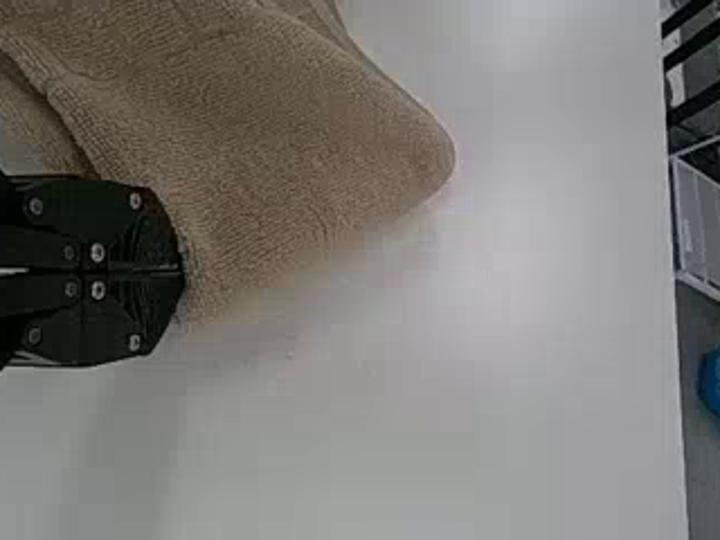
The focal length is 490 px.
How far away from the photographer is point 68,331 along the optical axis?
13.4 centimetres

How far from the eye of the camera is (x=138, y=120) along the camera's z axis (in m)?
0.22

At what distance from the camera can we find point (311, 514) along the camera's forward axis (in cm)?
21.8

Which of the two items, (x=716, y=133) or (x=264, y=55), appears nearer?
(x=264, y=55)

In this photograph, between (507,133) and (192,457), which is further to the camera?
(507,133)

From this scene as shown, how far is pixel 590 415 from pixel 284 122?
0.26 m

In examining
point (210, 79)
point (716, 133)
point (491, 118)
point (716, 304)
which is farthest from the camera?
point (716, 133)

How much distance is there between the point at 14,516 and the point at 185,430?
0.209 feet

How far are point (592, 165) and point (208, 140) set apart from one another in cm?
31.5

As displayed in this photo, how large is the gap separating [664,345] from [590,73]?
0.25 meters

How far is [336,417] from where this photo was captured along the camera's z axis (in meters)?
0.24

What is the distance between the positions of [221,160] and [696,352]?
6.640ft

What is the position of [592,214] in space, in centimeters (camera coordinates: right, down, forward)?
(17.9, -4.3, 38.0)

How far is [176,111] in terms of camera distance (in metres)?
0.23

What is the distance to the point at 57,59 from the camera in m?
0.21

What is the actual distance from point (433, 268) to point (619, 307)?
0.16 metres

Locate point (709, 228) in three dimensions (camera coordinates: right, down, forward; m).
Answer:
(1.366, -0.163, 1.930)

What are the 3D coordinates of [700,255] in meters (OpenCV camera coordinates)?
(1.271, -0.055, 1.844)

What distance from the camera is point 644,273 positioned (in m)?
0.38

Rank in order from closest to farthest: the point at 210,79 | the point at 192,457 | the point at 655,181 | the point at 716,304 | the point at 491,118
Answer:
the point at 192,457, the point at 210,79, the point at 491,118, the point at 655,181, the point at 716,304

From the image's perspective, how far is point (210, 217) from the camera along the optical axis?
21.4cm

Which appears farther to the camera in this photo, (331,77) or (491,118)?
(491,118)

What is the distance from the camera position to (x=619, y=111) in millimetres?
447
